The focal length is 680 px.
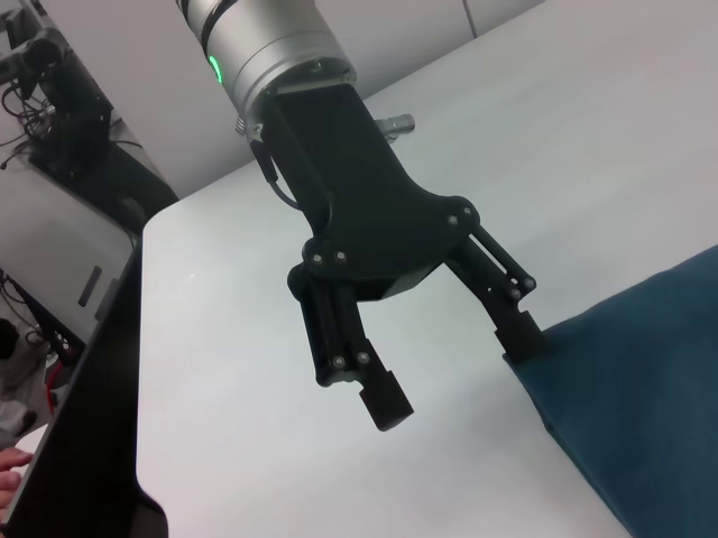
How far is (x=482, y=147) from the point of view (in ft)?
1.930

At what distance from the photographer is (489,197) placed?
0.528 metres

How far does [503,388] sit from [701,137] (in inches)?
9.45

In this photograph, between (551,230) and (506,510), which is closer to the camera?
(506,510)

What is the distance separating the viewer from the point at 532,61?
0.669m

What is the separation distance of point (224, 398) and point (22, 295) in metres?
1.340

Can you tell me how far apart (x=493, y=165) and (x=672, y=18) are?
0.226 metres

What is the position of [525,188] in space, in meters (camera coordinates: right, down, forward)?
(0.121, -0.064, 0.518)

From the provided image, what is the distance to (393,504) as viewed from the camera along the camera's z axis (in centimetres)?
35.9

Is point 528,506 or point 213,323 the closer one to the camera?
point 528,506

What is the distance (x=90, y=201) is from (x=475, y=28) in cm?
104.6

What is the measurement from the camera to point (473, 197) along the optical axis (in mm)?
537

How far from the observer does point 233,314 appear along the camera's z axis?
0.556 metres

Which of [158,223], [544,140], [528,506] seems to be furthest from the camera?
[158,223]

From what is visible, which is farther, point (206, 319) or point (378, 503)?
point (206, 319)

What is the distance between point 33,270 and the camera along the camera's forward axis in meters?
1.576

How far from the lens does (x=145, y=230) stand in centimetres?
75.0

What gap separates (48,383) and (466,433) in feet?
5.194

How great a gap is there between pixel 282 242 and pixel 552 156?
243 millimetres

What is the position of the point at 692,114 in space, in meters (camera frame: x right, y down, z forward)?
(0.237, -0.114, 0.498)

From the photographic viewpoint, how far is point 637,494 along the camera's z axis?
0.986 ft

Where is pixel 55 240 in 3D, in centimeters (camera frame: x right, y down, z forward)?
(-70.6, -7.2, 155.8)

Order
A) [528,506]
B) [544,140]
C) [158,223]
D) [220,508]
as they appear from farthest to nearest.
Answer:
[158,223]
[544,140]
[220,508]
[528,506]
